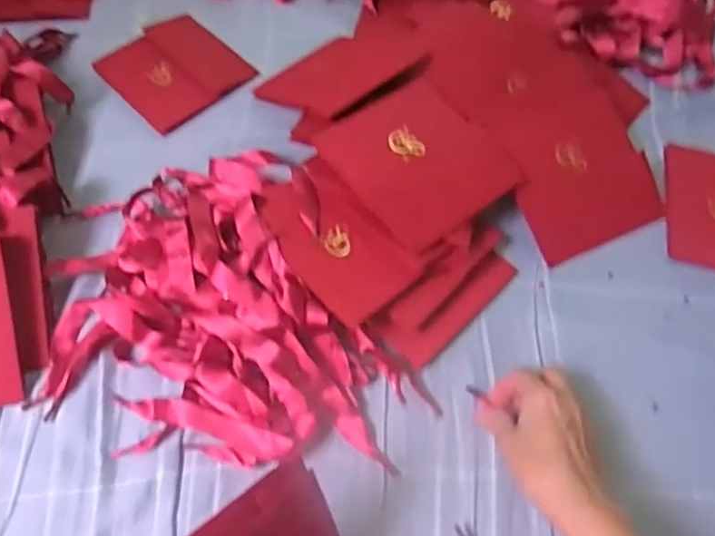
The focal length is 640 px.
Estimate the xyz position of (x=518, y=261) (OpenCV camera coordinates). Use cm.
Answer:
(14.4, -1.0, 61.7)

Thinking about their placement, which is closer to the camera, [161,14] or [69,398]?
[69,398]

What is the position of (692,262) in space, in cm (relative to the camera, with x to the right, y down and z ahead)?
(30.1, -1.0, 63.2)

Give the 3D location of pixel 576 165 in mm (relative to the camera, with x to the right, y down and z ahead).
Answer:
(204, -101, 630)

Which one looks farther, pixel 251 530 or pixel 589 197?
pixel 589 197

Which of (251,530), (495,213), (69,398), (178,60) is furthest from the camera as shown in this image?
(178,60)

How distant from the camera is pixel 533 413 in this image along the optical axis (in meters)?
0.49

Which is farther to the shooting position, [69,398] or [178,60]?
[178,60]

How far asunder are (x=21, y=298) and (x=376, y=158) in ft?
1.08

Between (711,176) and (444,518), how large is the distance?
42.7 cm

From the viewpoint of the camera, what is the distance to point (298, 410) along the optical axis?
51.5 centimetres

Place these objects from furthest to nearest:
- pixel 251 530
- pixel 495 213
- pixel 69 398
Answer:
pixel 495 213 → pixel 69 398 → pixel 251 530

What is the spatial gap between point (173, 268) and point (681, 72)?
23.68 inches

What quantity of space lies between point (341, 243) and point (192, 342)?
0.498ft

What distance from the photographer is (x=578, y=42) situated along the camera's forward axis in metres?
0.71

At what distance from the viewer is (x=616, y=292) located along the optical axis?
61.8 centimetres

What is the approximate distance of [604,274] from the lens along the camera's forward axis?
62.4 centimetres

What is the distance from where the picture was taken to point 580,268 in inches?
24.55

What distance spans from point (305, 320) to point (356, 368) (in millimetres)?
58

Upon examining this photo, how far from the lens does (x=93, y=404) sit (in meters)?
0.52

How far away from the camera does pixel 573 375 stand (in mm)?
581

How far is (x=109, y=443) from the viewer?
509 millimetres

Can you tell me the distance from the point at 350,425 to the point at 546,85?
1.259 feet
